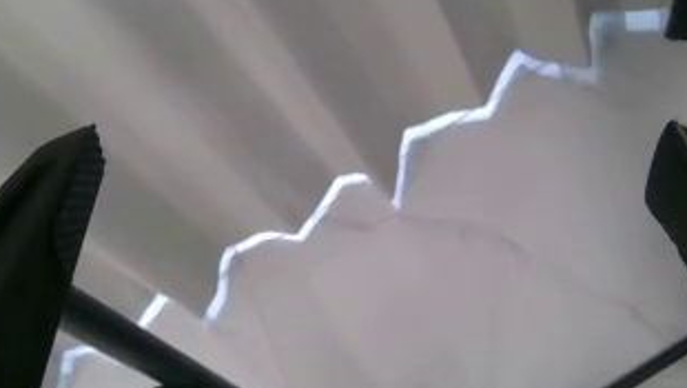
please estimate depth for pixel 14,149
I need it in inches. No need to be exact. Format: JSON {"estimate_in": 39}
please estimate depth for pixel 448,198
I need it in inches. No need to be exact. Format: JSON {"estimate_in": 50}
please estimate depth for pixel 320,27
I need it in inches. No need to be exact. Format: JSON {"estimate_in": 42}
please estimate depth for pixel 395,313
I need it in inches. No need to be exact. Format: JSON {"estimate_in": 47}
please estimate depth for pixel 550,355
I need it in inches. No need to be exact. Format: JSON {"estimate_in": 42}
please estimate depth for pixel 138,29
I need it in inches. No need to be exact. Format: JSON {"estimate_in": 37}
